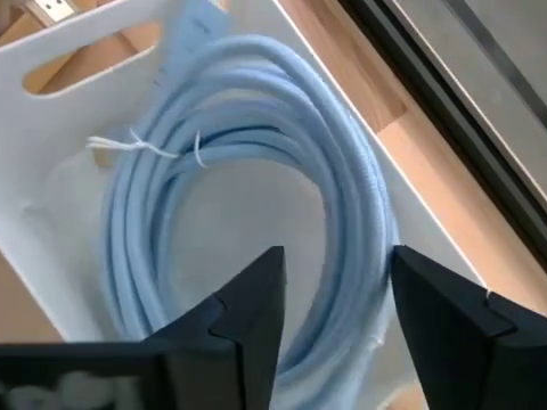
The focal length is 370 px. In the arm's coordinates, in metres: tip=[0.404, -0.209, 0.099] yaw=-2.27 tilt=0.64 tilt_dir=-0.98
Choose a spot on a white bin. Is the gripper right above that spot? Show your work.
White bin: pixel (25, 177)
Where the gripper would land: (340, 267)
Offset right in the image: about -0.132 m
Offset up in the image: about 0.044 m
Image right, in the arm's axes = (cos(yaw), sin(yaw)) = (cos(-2.27), sin(-2.27)) = (-0.644, -0.765)
Image up, in the arm's axes = (-sin(yaw), cos(yaw)) = (0.765, -0.644)
Move = offset right * image right + offset up * image up = -0.132 * (-0.644, -0.765) + 0.044 * (0.765, -0.644) = (0.119, 0.073) m
Target = tip + move = (0.404, -0.209) + (0.119, 0.073) = (0.523, -0.136) m
Length of the move = sqrt(0.119^2 + 0.073^2) = 0.140 m
Lined up (within 0.02 m)? 0.140 >= 0.02, so no
